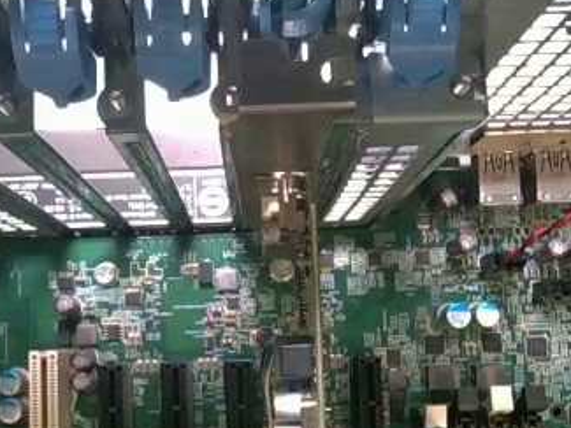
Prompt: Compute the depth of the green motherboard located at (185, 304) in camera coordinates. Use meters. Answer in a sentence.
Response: In camera coordinates, the green motherboard located at (185, 304) has a depth of 0.226 meters.

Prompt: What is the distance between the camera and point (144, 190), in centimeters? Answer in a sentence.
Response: Looking through the camera, point (144, 190) is about 17.3 centimeters away.

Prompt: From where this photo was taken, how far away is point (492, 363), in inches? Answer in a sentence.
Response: The distance between the lens and point (492, 363) is 8.9 inches.

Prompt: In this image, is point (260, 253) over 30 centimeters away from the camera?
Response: No.

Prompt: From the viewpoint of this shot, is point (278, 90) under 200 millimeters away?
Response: Yes.

